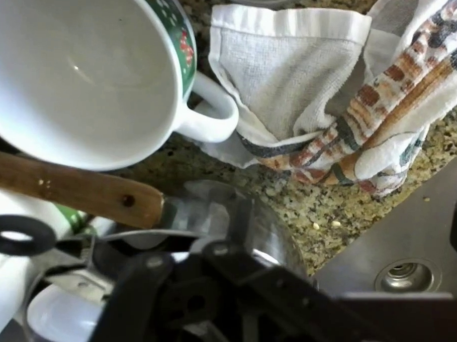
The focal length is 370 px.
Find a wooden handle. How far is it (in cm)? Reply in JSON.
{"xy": [58, 183], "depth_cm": 21.4}
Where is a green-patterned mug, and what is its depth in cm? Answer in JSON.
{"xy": [88, 80], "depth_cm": 26.3}
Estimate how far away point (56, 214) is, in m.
0.233
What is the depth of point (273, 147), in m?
0.260
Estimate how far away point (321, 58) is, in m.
0.246
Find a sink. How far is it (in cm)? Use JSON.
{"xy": [425, 226], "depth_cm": 57.8}
